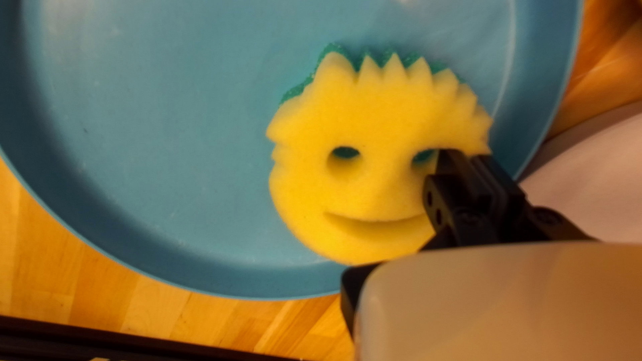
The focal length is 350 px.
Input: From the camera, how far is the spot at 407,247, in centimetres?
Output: Around 17.1 centimeters.
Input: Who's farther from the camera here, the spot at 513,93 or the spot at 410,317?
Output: The spot at 513,93.
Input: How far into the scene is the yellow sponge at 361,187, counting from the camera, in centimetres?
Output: Around 15.5 centimeters.
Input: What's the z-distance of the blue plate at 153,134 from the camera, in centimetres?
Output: Around 17.5 centimeters.
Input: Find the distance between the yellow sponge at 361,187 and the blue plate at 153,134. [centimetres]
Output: Around 10.5 centimeters.
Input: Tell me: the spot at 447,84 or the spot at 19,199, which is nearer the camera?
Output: The spot at 447,84.
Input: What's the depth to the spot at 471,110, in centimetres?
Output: Around 14.1 centimeters.
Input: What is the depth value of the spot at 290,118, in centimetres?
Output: Around 14.0 centimeters.
